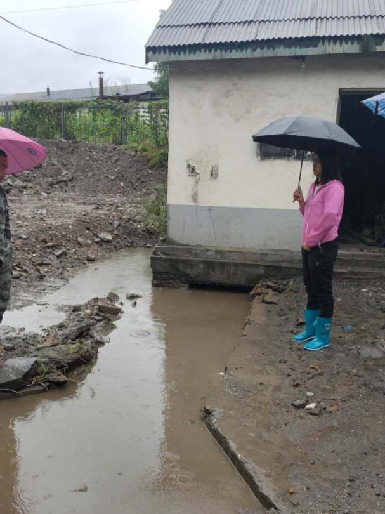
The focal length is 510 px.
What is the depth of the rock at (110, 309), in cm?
630.9
